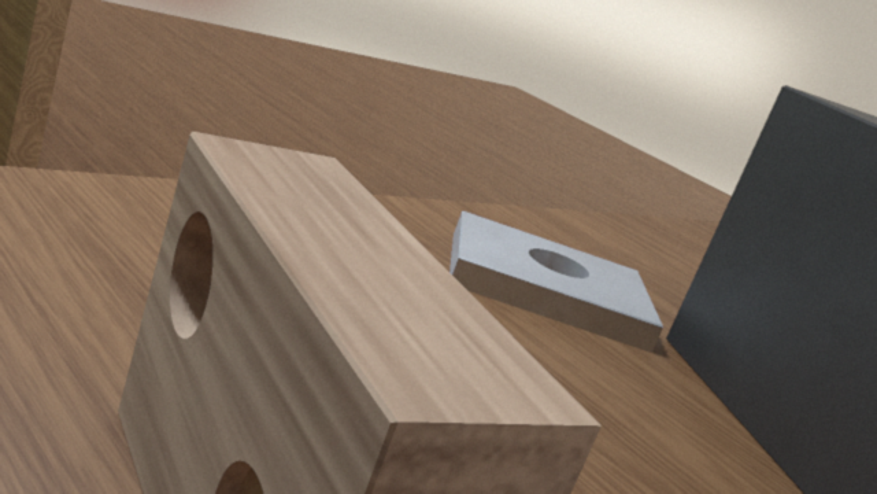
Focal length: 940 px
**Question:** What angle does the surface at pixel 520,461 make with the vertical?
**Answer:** Approximately 0 degrees

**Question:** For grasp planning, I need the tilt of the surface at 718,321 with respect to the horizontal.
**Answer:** Approximately 90 degrees

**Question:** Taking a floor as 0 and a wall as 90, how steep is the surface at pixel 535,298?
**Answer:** Approximately 90 degrees

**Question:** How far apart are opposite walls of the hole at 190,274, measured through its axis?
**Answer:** Approximately 2.1 centimeters

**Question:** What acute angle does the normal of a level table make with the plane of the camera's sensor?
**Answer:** Approximately 18 degrees

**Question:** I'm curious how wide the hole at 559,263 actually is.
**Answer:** Approximately 2.3 centimeters

